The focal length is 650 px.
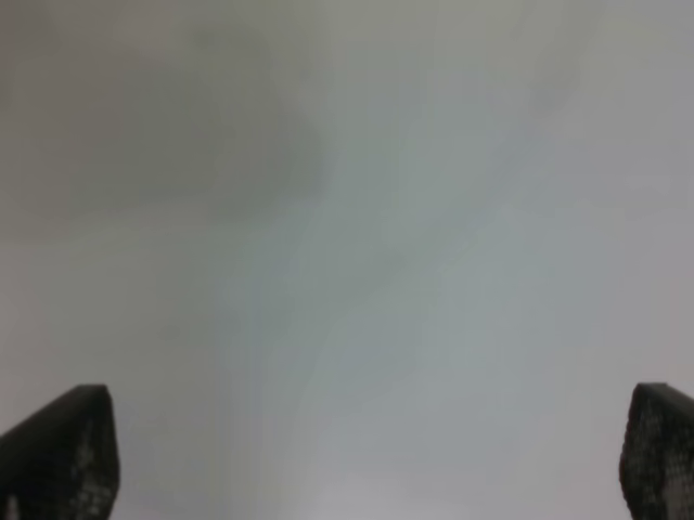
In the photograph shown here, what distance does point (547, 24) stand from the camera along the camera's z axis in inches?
8.56

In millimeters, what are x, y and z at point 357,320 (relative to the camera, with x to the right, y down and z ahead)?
(4, 21, 243)

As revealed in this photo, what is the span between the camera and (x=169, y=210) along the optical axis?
221 millimetres

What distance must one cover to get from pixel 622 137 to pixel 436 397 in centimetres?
11.8

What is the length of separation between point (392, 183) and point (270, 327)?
0.069 m

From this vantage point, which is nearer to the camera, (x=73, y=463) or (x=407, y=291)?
(x=73, y=463)

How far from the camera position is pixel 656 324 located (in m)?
0.258

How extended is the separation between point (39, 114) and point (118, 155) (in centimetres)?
2.6

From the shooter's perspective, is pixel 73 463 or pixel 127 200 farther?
pixel 127 200

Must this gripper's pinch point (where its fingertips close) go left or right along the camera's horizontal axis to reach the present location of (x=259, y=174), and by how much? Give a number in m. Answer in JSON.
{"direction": "left", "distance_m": 0.034}

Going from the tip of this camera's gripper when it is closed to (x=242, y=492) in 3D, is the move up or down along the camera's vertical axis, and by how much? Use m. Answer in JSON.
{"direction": "down", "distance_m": 0.060}

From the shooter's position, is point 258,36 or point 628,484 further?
point 258,36

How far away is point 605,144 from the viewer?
23.3cm

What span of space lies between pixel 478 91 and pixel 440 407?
0.121m

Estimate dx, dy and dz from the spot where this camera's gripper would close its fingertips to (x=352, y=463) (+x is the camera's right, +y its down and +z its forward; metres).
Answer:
(-0.002, 0.049, 0.142)

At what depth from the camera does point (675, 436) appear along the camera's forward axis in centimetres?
10.1

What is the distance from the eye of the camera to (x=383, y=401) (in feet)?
0.836

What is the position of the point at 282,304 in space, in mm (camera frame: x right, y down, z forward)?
(-23, 15, 237)

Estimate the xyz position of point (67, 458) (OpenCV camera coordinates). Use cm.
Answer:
(-4.3, 3.0, 10.2)

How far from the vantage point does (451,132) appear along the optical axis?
0.738 ft

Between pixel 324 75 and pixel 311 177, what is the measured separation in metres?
0.034

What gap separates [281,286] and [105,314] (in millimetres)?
62

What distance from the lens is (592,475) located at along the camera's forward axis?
0.275 metres

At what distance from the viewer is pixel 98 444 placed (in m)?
0.112

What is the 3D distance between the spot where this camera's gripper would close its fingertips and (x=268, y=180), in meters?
0.122
